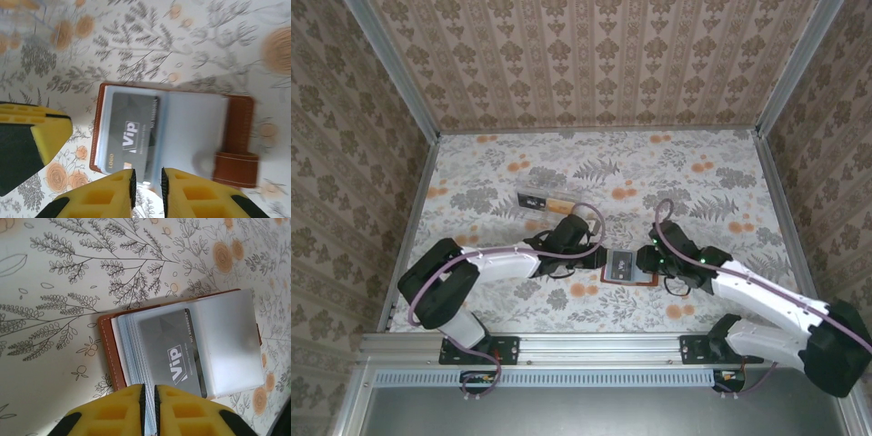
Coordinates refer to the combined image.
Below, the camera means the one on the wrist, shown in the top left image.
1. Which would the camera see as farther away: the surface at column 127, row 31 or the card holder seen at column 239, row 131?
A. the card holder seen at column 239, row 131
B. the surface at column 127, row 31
B. the surface at column 127, row 31
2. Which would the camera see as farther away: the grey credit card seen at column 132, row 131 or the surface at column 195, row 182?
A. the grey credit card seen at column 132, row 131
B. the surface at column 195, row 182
A. the grey credit card seen at column 132, row 131
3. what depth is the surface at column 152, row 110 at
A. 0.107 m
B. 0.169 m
B. 0.169 m
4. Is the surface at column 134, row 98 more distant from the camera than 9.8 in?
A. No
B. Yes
A. No
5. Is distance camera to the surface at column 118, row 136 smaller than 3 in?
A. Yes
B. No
B. No
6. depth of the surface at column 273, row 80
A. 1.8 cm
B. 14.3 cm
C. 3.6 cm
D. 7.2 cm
B. 14.3 cm
